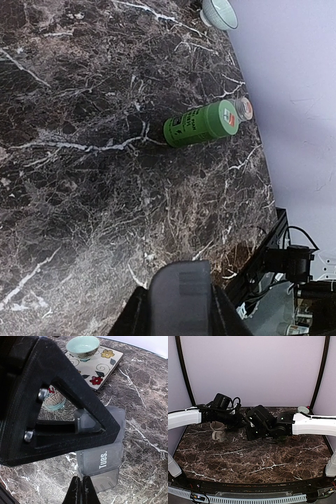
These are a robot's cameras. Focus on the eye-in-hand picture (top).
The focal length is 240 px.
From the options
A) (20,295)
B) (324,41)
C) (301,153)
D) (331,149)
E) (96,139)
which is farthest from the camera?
(301,153)

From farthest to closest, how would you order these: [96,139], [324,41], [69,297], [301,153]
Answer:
1. [301,153]
2. [324,41]
3. [96,139]
4. [69,297]

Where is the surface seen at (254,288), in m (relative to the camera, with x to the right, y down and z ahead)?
(0.213, 0.296, 0.515)

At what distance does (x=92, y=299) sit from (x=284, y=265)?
17.71 inches

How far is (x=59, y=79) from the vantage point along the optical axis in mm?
261

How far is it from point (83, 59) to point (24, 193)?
0.616ft

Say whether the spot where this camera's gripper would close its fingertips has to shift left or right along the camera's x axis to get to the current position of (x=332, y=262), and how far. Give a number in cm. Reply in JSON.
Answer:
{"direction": "right", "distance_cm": 33.8}

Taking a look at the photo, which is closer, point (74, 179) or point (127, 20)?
point (74, 179)

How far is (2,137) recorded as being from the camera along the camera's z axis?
0.21 metres

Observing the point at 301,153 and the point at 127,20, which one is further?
the point at 301,153

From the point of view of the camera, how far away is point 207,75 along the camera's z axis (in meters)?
0.48

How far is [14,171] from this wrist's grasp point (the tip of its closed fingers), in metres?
0.21

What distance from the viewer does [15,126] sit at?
221mm

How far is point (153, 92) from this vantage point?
1.207ft

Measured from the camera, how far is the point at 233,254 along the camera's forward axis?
46.9 centimetres

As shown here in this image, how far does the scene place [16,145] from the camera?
221 millimetres

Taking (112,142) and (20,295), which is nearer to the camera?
(20,295)

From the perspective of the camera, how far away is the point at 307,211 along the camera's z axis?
2.151 feet

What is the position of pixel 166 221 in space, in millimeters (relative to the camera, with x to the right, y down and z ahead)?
(-3, 80, 355)

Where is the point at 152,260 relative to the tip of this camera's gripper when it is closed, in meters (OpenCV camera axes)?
(-0.027, 0.077, 0.235)

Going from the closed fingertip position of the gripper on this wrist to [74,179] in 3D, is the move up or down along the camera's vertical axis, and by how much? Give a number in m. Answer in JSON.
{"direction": "up", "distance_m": 0.041}

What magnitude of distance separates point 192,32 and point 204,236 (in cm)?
42.0

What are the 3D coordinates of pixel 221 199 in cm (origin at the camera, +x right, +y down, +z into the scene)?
(10.3, 6.1, 45.8)

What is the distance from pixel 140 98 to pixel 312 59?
0.50 metres

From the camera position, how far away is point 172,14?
428 mm

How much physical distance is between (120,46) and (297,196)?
0.64 metres

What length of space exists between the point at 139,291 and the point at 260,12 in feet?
2.48
